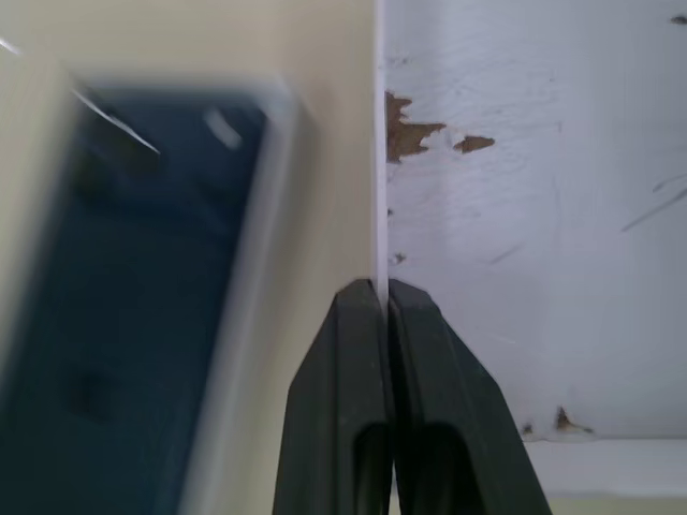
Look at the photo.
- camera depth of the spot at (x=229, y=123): 0.15 m.
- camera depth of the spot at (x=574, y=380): 0.11 m.
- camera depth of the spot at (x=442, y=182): 0.12 m.
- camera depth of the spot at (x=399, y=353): 0.07 m.
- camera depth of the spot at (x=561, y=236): 0.12 m.
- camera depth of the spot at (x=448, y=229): 0.12 m.
